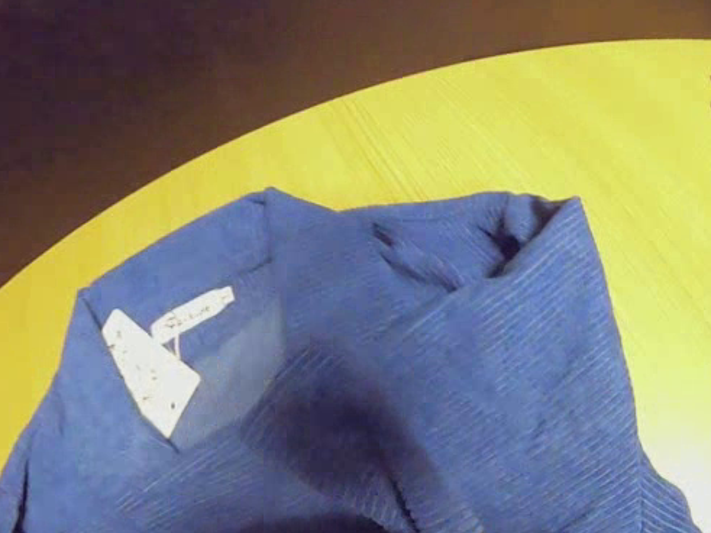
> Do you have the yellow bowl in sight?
no
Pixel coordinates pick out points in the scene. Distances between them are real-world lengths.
> Distance, the spot at pixel (274, 300) to the spot at pixel (96, 491)?
About 16.0 centimeters.
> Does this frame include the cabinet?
no
